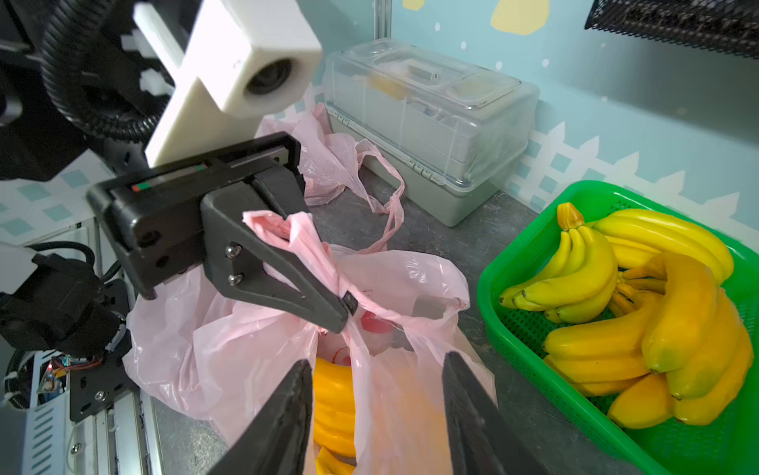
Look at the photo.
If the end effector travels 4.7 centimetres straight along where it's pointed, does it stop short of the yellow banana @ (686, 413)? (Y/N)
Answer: Y
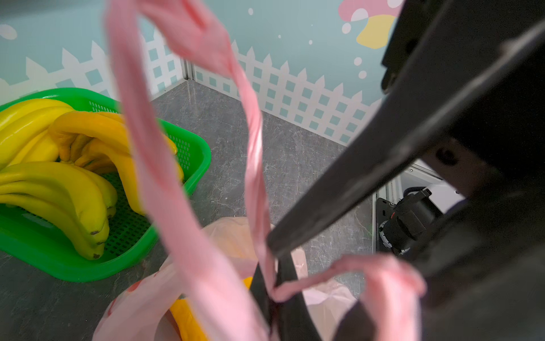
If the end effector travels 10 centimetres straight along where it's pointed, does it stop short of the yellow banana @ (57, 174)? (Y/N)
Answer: Y
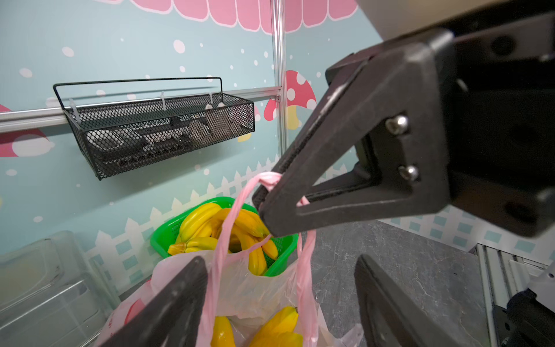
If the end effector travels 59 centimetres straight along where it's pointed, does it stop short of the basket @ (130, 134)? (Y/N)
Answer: N
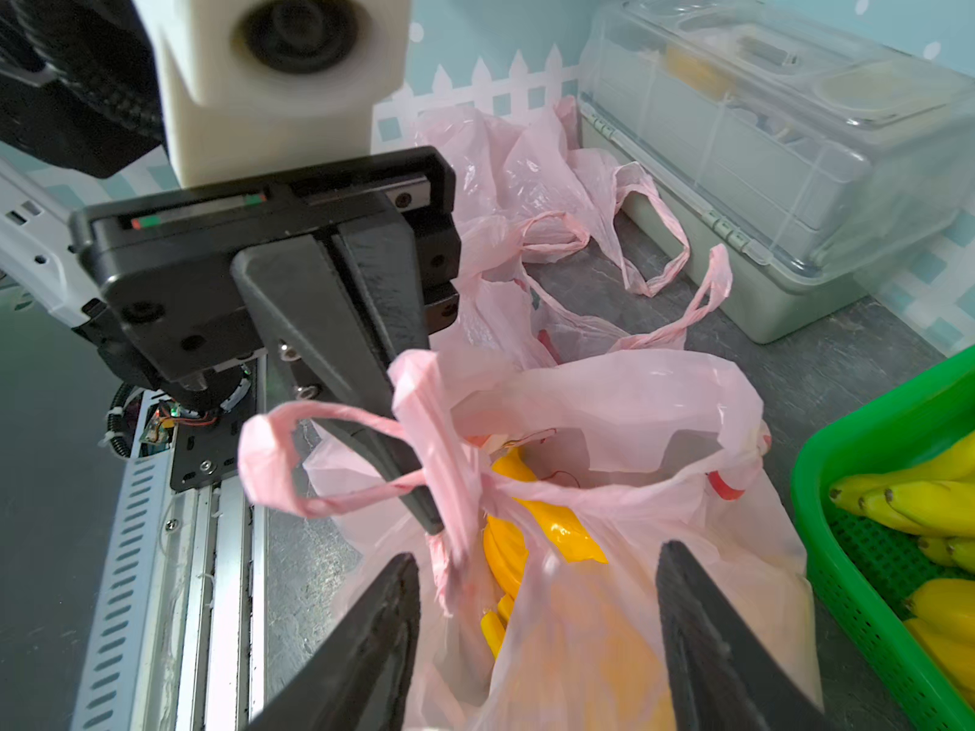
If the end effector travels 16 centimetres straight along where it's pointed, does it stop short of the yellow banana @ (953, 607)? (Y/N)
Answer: N
